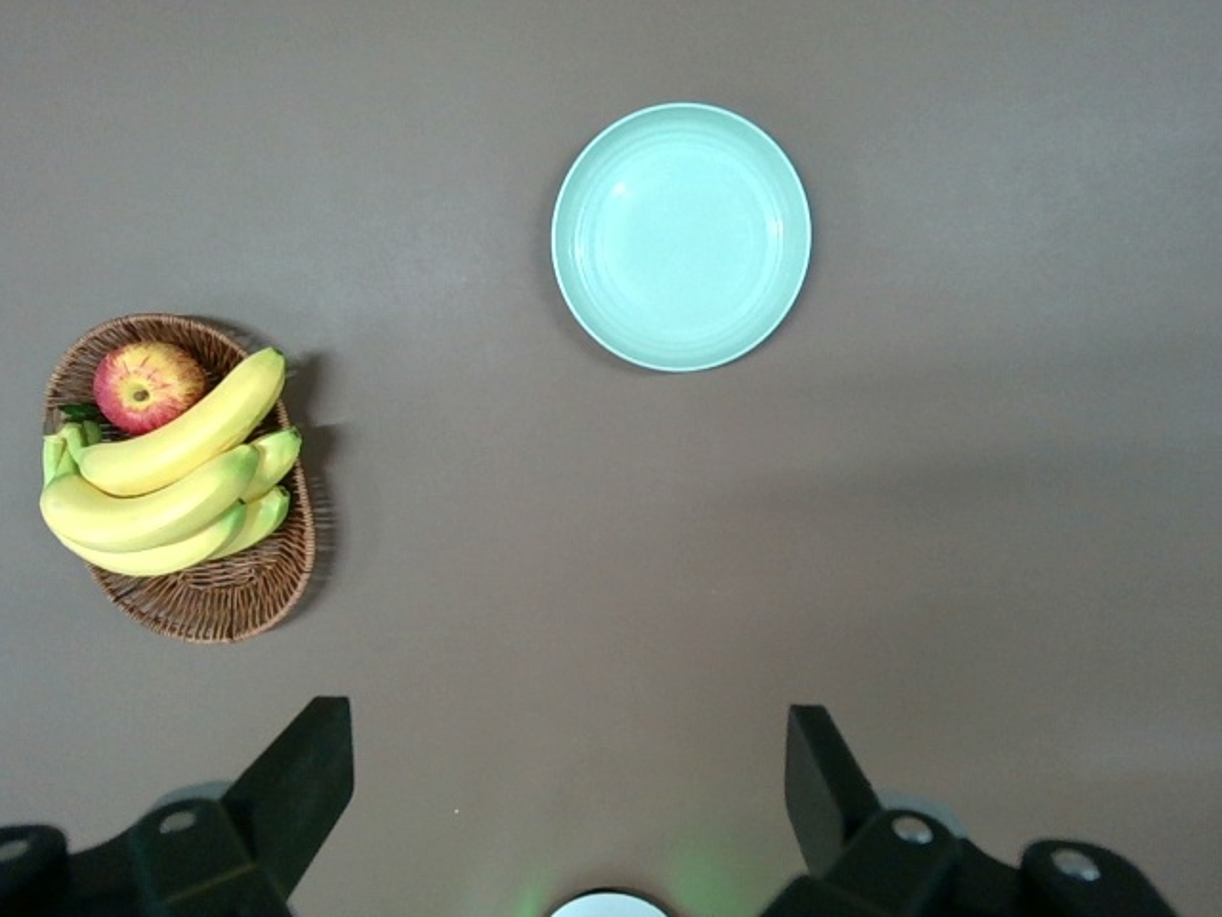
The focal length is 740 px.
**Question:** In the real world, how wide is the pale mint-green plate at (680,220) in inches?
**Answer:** about 7.8 inches

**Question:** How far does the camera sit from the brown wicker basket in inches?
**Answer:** about 25.3 inches

